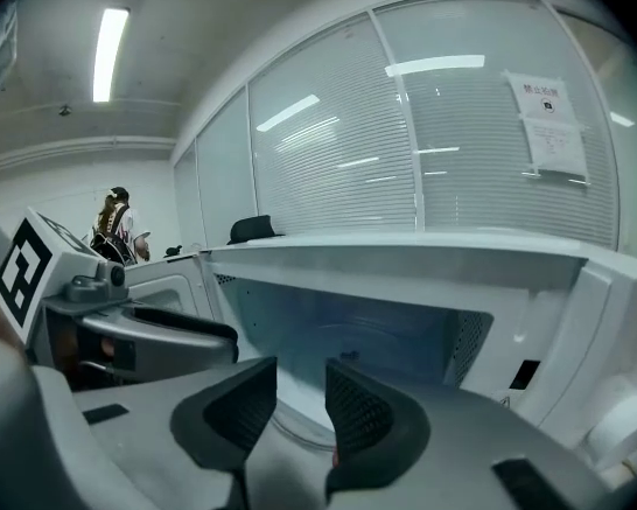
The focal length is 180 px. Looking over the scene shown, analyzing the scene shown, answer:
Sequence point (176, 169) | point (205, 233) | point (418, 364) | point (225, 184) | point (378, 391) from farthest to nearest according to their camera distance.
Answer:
point (176, 169) > point (205, 233) > point (225, 184) > point (418, 364) > point (378, 391)

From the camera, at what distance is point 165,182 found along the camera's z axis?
2.21 m

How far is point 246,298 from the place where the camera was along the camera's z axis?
285mm

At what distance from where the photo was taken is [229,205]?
1473mm

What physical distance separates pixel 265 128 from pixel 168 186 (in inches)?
94.65

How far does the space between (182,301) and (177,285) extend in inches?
0.90

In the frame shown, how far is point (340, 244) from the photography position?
0.345 feet

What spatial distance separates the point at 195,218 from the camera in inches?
77.08

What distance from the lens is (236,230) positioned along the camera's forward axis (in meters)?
1.16

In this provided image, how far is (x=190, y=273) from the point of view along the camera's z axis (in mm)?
195

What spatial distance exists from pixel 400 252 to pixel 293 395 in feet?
0.81

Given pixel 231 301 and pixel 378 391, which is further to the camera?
pixel 231 301

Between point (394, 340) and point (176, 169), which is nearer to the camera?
point (394, 340)

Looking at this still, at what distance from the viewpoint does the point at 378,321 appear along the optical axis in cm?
35.9

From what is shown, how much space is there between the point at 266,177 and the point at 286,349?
1165 millimetres

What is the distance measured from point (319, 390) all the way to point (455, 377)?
181mm

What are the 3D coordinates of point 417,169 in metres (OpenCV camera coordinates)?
(0.430, -0.374, 0.687)

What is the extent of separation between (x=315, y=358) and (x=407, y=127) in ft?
3.09

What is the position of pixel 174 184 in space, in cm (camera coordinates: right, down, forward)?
(-236.8, -122.6, 231.6)

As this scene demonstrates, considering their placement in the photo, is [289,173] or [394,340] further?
[289,173]

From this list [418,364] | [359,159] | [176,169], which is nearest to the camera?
[418,364]

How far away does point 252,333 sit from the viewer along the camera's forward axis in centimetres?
29.1

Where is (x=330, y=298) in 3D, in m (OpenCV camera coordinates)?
(0.031, 0.107, 0.428)
